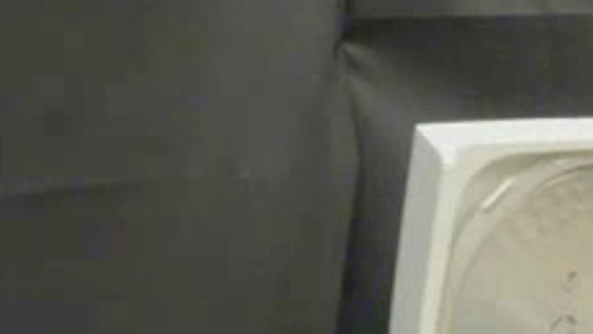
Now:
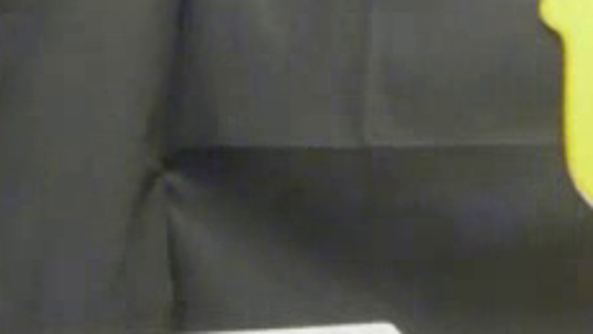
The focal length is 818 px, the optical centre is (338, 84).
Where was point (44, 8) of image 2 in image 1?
out of view
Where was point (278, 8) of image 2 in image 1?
out of view
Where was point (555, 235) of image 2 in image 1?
out of view
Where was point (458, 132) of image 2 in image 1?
out of view
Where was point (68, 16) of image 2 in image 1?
out of view
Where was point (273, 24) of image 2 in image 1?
out of view
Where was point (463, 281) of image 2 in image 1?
out of view
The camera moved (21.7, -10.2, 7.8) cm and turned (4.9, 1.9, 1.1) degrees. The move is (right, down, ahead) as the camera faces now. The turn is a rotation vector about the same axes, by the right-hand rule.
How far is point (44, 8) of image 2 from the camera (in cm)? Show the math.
Same point in image 1: out of view, so can't triangulate
Depth by eye ≈ 104.0 cm
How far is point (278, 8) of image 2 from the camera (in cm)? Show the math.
Same point in image 1: out of view, so can't triangulate
Depth by eye ≈ 115.9 cm
